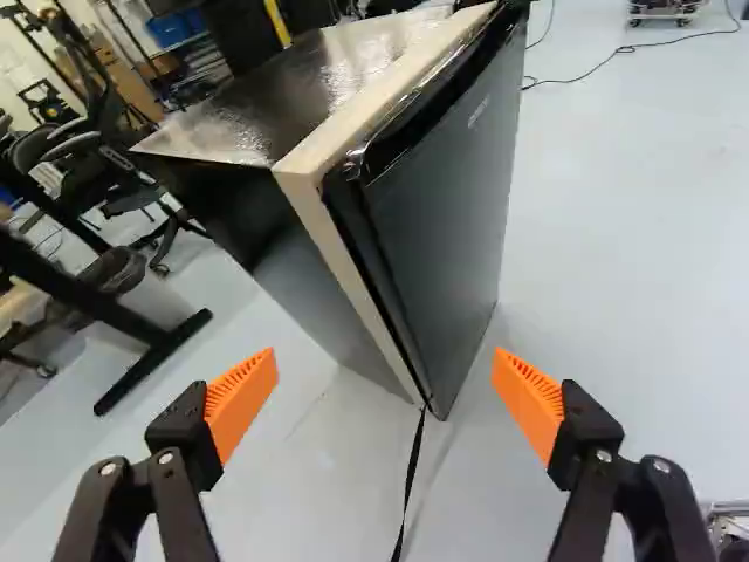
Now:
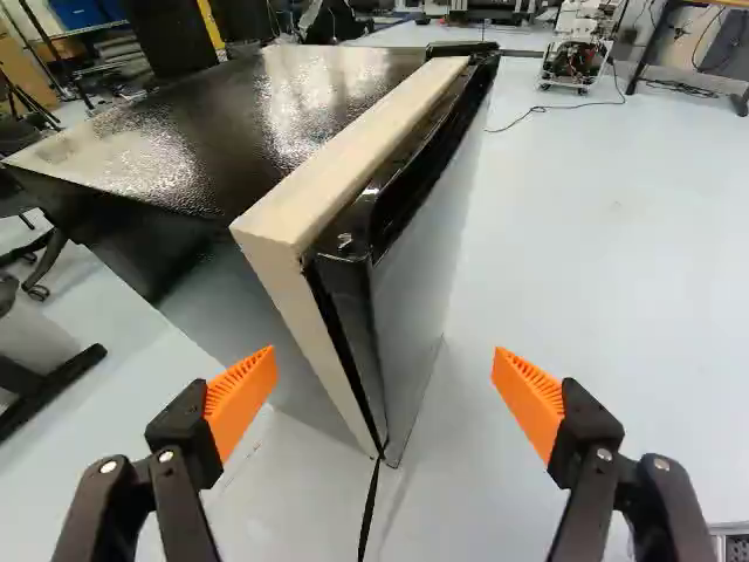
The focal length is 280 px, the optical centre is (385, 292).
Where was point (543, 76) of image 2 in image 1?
[632, 11]
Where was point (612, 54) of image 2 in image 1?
out of view
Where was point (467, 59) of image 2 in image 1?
[495, 3]
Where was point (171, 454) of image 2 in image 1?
on the gripper
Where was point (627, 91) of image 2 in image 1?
[743, 15]
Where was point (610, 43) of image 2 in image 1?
out of view
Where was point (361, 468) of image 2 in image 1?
[411, 418]
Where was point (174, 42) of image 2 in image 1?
[248, 45]
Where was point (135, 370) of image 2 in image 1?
[232, 328]
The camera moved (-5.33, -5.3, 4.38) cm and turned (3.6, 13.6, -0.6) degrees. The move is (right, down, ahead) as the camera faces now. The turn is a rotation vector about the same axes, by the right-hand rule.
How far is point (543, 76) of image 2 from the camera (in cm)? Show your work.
Match in image 1: (632, 11)
Lens distortion: too large to triangulate
Depth by eye ≈ 252.1 cm
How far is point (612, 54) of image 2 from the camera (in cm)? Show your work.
Match in image 1: out of view, so can't triangulate
Depth by eye ≈ 266.4 cm
